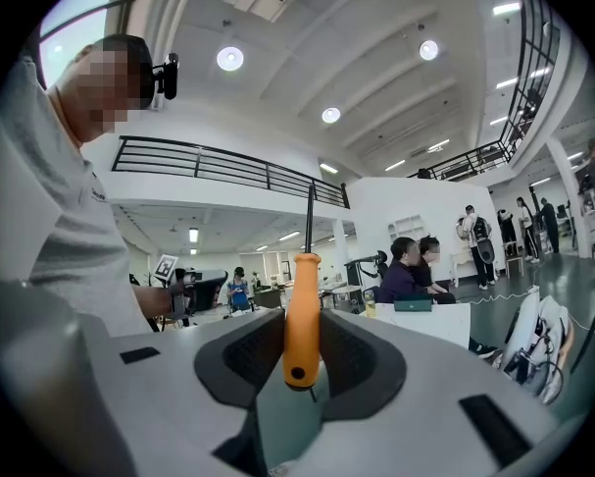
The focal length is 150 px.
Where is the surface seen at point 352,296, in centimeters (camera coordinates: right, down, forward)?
(133.3, 143.5, 334.4)

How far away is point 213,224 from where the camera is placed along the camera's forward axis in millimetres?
3624

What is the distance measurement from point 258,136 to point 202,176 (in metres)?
1.911

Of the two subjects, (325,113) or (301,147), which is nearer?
(325,113)

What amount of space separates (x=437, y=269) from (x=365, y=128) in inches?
232.33

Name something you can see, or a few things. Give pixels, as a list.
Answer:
- screwdriver (304, 319)

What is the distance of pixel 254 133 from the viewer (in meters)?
3.354

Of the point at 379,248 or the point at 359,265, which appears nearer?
the point at 359,265

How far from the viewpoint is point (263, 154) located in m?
3.457

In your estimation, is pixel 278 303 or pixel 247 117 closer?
pixel 247 117

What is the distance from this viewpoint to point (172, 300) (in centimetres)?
27.6

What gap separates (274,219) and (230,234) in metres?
1.720

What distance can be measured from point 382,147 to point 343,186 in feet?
12.025

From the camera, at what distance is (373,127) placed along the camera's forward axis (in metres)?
4.737

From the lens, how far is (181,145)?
2.168m

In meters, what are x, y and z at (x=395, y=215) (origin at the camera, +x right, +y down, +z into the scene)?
(2.720, -0.638, 3.604)

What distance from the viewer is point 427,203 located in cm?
292.3

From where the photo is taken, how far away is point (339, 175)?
706.7 cm
